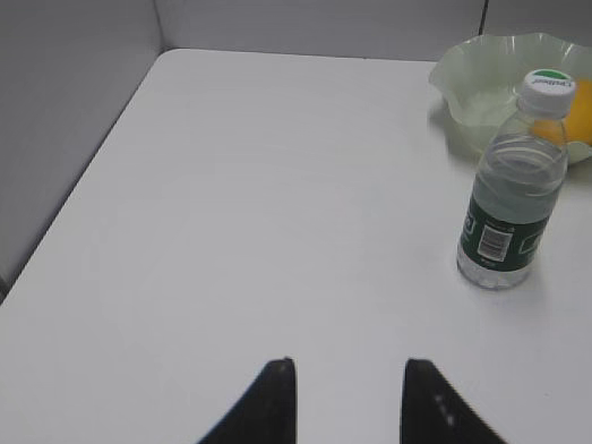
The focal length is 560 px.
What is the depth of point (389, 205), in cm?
51.9
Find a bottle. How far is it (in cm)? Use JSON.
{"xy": [522, 167], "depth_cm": 37.1}
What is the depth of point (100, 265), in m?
0.466
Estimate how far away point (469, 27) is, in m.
0.670
